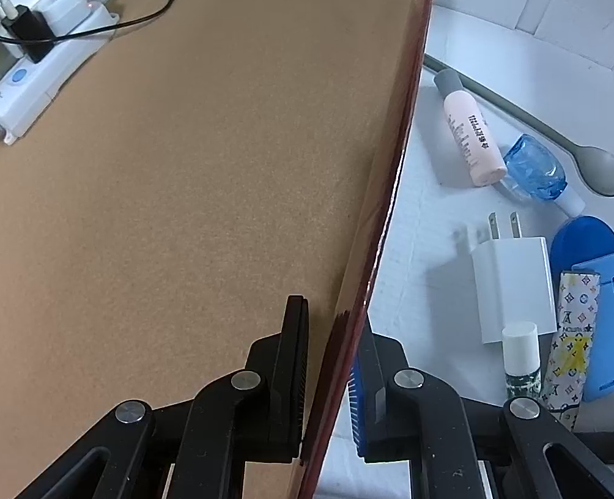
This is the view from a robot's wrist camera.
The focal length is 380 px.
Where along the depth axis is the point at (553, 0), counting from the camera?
About 0.186m.
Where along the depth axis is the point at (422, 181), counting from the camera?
About 0.187m.
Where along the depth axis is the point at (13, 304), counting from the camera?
About 0.174m.
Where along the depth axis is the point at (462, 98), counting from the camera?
About 0.184m.
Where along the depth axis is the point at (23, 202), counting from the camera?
About 0.193m.
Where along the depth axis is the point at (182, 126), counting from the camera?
About 0.204m.
